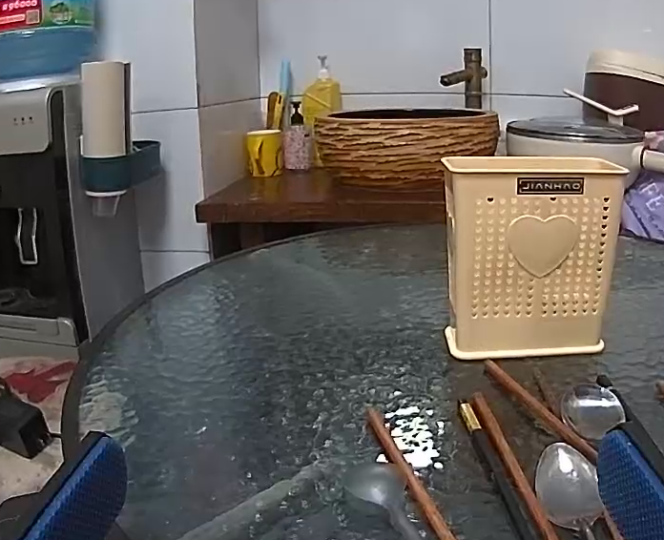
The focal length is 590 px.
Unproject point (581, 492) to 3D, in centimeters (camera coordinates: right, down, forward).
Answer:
(13.1, 11.9, 27.4)

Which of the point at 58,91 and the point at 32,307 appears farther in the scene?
the point at 32,307

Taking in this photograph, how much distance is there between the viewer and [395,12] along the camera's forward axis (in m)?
1.36

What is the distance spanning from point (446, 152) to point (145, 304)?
651mm

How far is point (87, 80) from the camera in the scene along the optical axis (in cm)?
90.3

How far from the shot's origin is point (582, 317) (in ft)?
1.48

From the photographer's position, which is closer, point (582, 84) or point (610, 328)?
point (610, 328)

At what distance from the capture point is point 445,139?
1.04 meters

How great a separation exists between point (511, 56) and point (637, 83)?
1.173ft

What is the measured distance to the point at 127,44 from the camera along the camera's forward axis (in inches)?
43.09

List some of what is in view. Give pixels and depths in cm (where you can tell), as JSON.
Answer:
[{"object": "metal spoon", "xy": [576, 509], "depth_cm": 27.0}, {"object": "cream perforated utensil holder", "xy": [530, 259], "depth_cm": 43.4}, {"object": "round glass table", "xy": [223, 366]}, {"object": "water dispenser", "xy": [23, 195]}, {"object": "translucent plastic spoon", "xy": [414, 529], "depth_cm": 28.6}]

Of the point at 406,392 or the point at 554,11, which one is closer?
the point at 406,392

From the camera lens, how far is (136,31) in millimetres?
1083

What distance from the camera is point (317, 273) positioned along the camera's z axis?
0.69 m

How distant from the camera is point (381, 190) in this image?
3.670ft

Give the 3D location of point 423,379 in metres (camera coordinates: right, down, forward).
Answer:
(0.070, 0.084, 0.443)

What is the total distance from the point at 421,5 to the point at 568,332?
3.740 feet

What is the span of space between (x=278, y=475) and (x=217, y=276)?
15.45 inches
